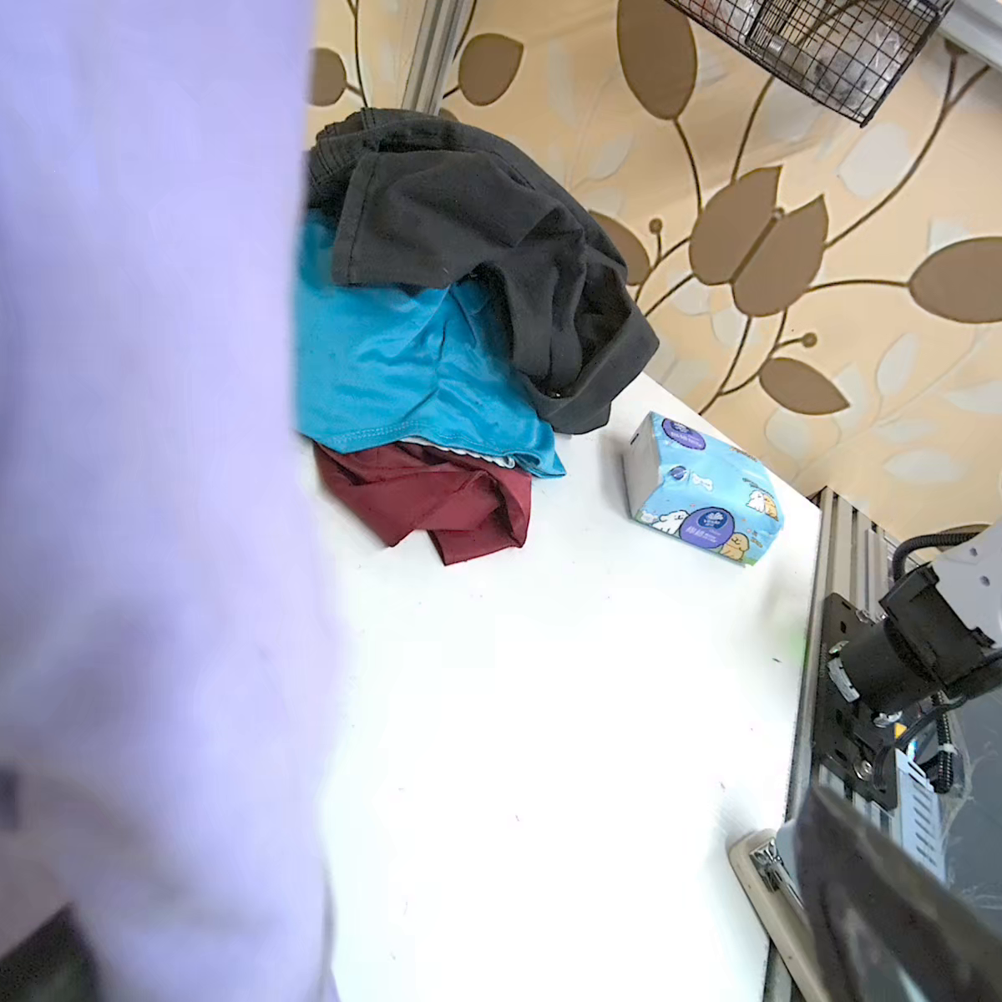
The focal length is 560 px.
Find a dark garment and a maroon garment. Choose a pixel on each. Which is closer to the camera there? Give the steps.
Dark garment: pixel (441, 203), depth: about 45.3 cm
Maroon garment: pixel (407, 485), depth: about 41.0 cm
Comparison: 41.0 < 45.3
Answer: maroon garment
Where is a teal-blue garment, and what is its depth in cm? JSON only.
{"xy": [402, 352], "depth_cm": 44.5}
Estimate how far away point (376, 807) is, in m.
0.29
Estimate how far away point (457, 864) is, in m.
0.29
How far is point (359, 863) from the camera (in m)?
0.27
